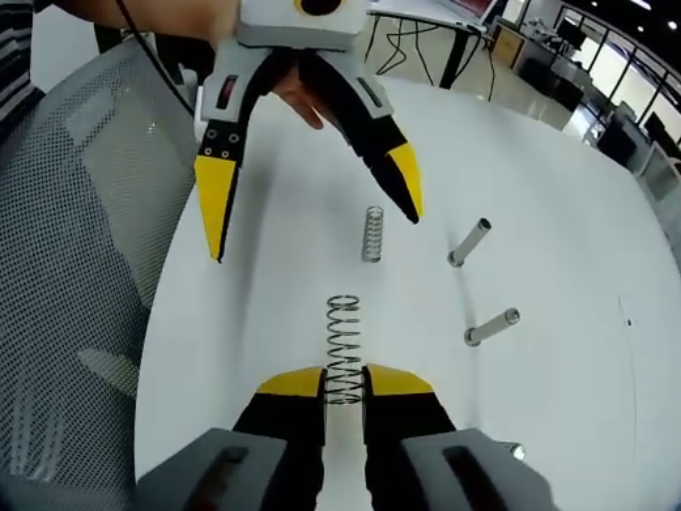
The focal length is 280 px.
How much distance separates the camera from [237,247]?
0.22 m

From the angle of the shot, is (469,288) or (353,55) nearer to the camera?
(353,55)

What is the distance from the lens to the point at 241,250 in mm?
223

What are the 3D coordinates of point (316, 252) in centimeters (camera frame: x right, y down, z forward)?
(-2.0, -0.2, 23.0)

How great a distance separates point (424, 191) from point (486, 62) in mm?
4552

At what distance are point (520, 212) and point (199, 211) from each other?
0.37 metres

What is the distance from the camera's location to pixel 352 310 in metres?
0.21

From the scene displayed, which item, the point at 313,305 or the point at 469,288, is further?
the point at 469,288

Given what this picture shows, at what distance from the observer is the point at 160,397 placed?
0.15m

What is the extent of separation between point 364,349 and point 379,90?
0.18 metres

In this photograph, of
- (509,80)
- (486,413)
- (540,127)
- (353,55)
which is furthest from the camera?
(509,80)

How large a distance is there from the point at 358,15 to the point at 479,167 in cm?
27.6

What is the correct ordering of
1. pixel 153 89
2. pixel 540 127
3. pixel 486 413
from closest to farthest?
pixel 486 413 < pixel 153 89 < pixel 540 127

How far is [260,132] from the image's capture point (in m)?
0.31

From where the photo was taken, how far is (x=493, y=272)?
242 millimetres

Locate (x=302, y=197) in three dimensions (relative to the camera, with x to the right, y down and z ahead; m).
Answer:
(-0.036, -0.055, 0.259)

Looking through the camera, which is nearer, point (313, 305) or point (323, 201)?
point (313, 305)

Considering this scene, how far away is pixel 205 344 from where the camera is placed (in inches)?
7.05

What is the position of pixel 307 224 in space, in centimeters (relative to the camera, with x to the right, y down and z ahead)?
(-2.9, -2.8, 24.5)

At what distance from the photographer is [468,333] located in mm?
204

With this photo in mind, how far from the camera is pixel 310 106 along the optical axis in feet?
0.66

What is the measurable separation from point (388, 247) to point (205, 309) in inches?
6.35

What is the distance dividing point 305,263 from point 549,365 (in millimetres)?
253
